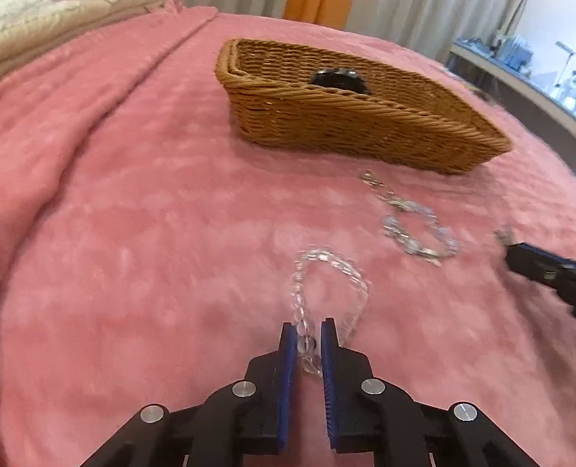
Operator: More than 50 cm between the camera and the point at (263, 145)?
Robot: no
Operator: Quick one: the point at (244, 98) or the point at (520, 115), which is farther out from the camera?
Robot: the point at (520, 115)
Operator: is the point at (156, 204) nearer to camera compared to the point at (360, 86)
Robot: yes
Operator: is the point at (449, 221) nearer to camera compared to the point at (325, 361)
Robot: no
